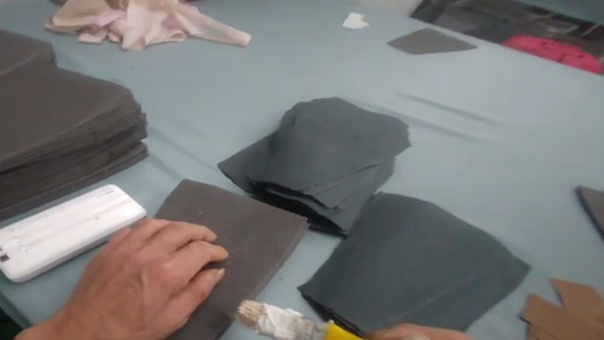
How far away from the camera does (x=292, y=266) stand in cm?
35.7

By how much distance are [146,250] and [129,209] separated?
0.118m

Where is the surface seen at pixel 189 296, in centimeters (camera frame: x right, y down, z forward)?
(-7.6, 11.9, 22.6)

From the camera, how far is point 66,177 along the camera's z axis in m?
0.306

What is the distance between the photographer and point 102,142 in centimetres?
32.2

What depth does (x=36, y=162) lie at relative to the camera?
0.250 m

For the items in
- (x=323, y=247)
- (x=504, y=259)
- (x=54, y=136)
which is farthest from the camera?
(x=504, y=259)

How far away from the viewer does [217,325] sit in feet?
0.793

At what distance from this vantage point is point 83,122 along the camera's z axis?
0.278 meters

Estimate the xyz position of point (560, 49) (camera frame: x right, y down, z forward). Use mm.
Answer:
(1008, -653, 2010)

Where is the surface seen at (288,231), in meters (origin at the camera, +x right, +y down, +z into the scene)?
(-0.012, 0.077, 0.338)

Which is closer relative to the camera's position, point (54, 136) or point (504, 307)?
point (54, 136)

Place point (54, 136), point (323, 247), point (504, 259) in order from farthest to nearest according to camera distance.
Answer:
point (504, 259)
point (323, 247)
point (54, 136)

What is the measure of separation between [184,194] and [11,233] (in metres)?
0.169

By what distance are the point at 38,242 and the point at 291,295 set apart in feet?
0.799

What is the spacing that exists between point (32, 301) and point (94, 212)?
4.63 inches

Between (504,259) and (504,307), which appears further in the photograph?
(504,259)

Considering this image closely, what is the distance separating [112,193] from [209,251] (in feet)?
0.500

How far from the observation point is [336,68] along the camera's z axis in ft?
2.507

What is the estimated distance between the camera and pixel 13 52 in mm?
318

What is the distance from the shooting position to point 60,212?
274 millimetres

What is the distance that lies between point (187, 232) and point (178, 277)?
5.5cm
